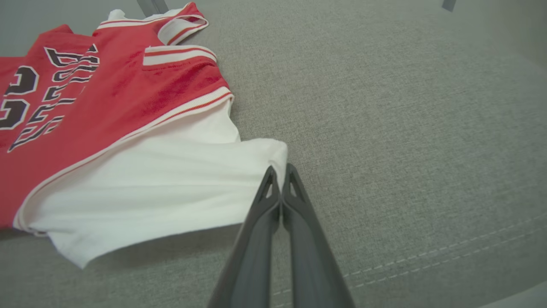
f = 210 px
Along the camera's viewing axis, the point at 139,36 is 227mm out.
Looking at the point at 398,15 and the point at 233,17, the camera sits closer to the point at 398,15.
The point at 243,131 lies at roughly 158mm from the camera.
